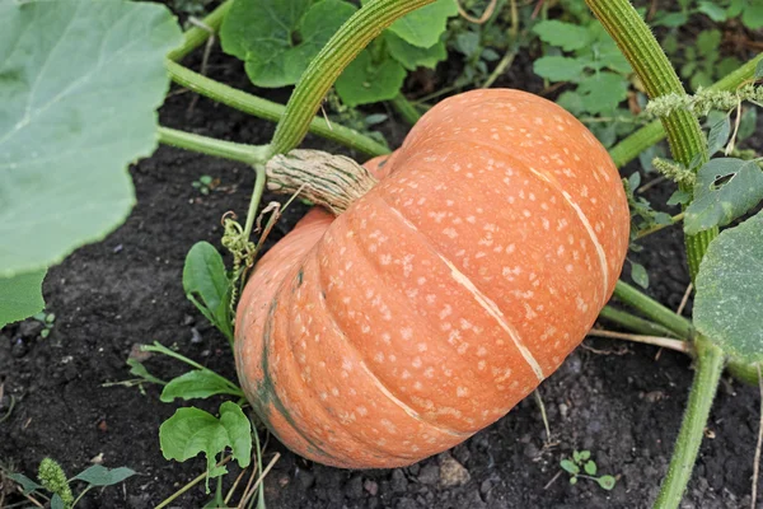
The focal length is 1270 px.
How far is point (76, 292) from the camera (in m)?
0.874
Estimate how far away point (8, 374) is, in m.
0.836
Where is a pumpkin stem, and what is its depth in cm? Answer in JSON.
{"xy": [319, 178], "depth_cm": 78.2}
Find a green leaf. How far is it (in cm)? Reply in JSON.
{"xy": [209, 285], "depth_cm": 82.1}
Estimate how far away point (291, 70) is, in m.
0.889
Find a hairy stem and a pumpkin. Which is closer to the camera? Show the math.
Hairy stem: at (268, 108), depth ~ 87.1 cm
Pumpkin: at (434, 284), depth ~ 68.6 cm
Comparison: 68.6 < 87.1
Closer: pumpkin
